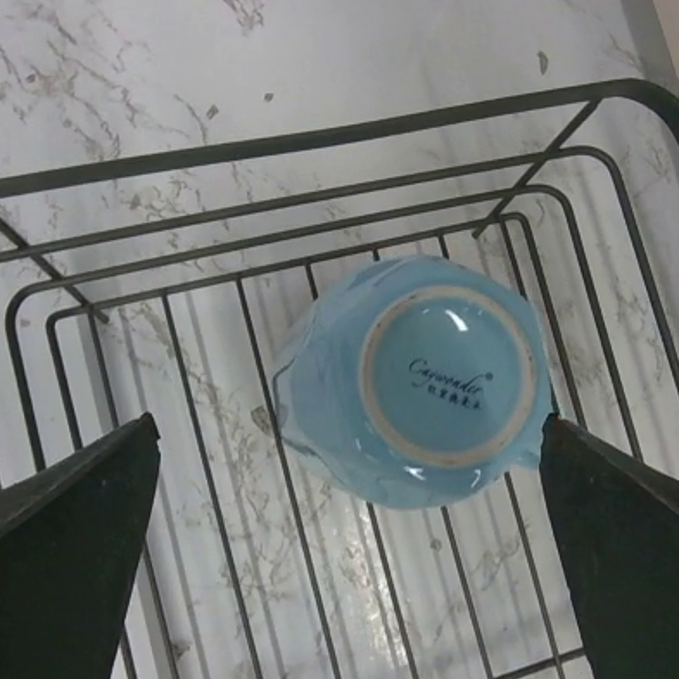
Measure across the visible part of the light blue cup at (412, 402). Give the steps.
Real span ≈ 6.7 cm
Opposite edges: (392, 259), (427, 506)
Span in pixels = √((427 − 392)² + (506 − 259)²) = 249 px
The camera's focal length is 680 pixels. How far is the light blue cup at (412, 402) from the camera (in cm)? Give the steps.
Distance from the camera = focal length × real span / span in pixels = 680 × 6.7 / 249 = 18.3 cm
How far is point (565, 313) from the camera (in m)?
0.33
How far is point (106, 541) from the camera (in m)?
0.12
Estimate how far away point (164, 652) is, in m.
0.28
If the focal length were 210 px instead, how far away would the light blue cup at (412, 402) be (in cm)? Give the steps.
Distance from the camera = focal length × real span / span in pixels = 210 × 6.7 / 249 = 5.7 cm
